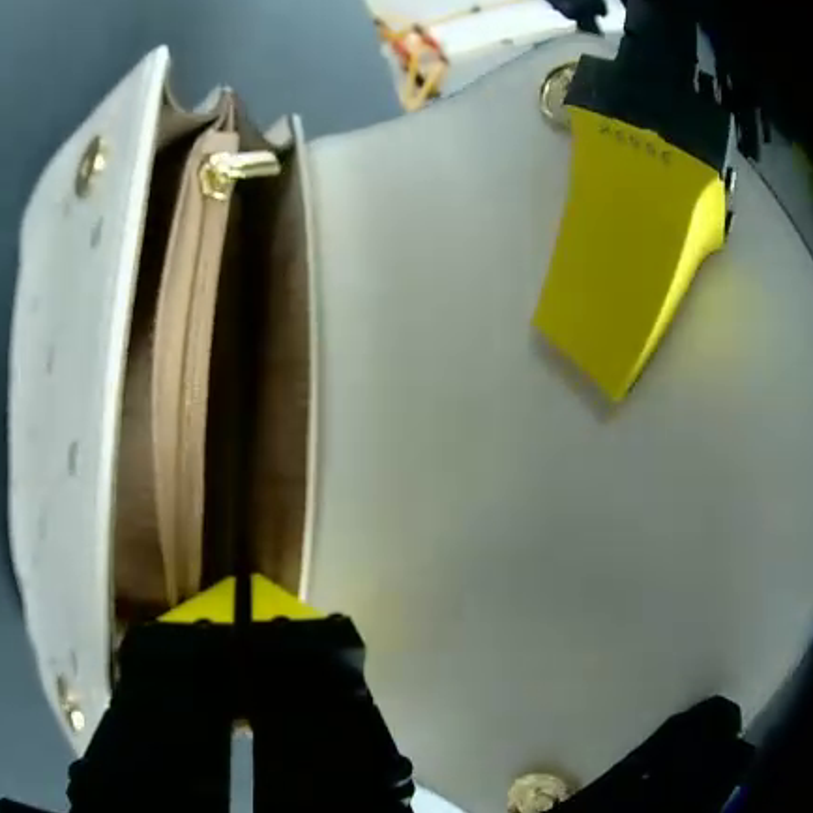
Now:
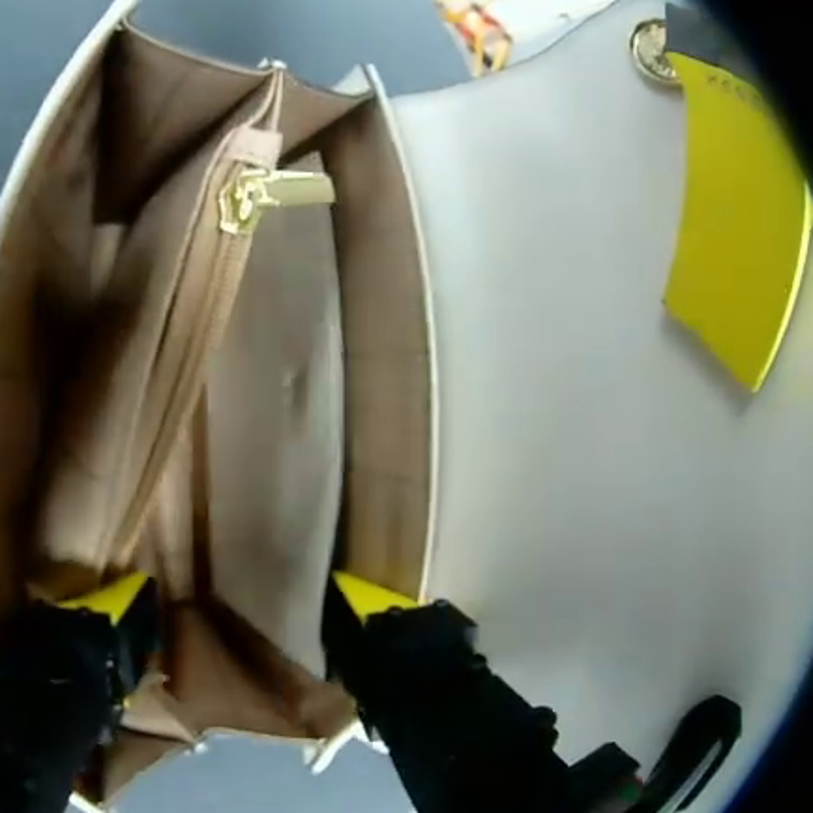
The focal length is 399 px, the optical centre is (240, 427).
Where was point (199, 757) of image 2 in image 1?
hidden
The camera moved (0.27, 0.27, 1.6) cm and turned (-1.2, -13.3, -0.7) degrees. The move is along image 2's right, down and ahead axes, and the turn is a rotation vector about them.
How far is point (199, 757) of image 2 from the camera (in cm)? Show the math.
Same point in image 1: hidden, so can't triangulate
Estimated depth ≈ 19.7 cm
